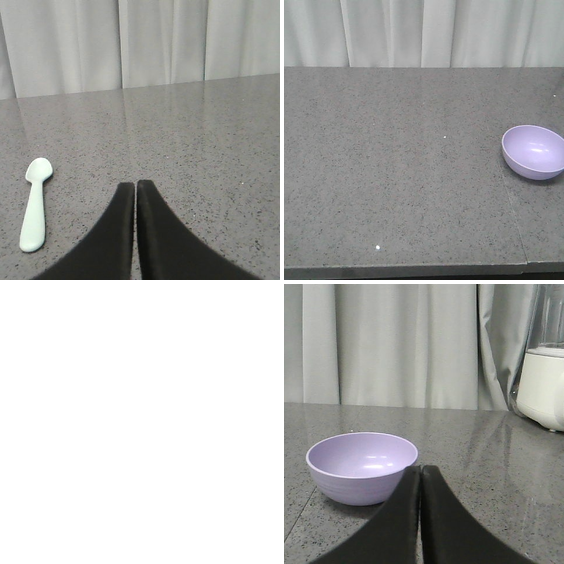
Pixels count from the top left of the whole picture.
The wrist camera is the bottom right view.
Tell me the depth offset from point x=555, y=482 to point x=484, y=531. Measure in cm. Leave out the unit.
-36.6
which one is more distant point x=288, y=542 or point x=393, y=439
point x=393, y=439
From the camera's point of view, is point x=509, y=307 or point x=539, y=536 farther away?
point x=509, y=307
